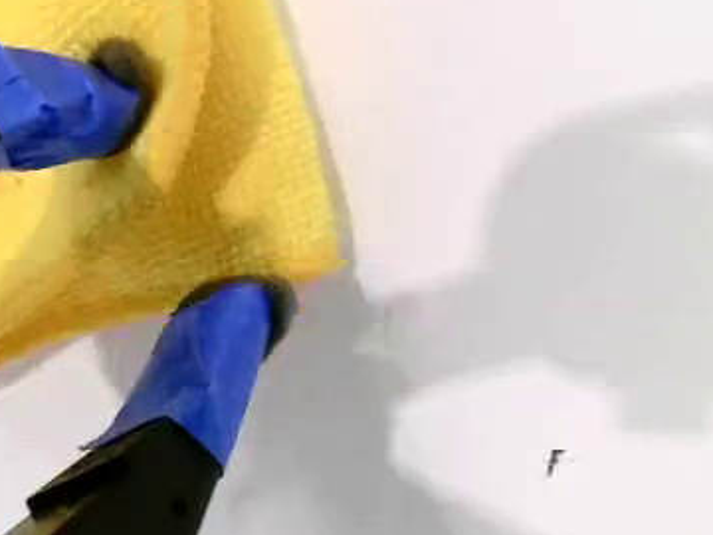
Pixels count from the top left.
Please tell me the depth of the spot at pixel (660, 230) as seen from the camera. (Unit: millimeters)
142 millimeters

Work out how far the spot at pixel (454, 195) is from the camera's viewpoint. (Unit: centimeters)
14.8 centimeters

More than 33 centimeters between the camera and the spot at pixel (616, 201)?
no

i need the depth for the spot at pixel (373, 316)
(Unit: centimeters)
15.8 centimeters

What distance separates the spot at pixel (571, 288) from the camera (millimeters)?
148 millimeters

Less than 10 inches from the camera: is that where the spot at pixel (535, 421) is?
yes

